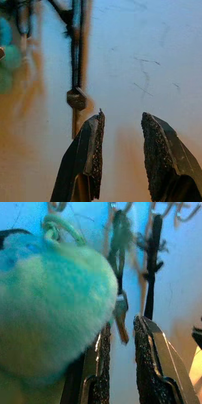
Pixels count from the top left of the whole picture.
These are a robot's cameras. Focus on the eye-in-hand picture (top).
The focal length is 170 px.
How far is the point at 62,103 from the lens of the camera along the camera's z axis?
160 millimetres

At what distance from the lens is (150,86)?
0.462 ft

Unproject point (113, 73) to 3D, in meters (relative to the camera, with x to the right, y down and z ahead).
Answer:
(0.011, -0.023, 0.143)

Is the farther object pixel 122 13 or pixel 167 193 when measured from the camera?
pixel 122 13

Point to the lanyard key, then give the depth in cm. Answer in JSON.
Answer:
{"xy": [76, 99], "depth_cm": 15.6}

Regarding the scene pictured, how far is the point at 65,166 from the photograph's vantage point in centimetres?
7.1

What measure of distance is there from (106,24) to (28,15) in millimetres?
65

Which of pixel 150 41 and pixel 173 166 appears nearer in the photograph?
pixel 173 166

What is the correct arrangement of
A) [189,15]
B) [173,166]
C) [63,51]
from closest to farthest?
[173,166]
[189,15]
[63,51]

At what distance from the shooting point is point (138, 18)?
0.418 feet

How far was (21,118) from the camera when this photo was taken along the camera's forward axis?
17.4 centimetres

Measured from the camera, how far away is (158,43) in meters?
0.13

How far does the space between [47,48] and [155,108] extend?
0.11 metres

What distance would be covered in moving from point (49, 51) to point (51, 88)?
3.2cm

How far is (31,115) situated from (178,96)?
139 mm

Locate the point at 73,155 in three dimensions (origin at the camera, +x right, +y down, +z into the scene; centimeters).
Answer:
(-1.2, 2.4, 7.5)

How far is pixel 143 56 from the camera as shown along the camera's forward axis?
135mm

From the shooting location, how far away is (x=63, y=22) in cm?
13.8
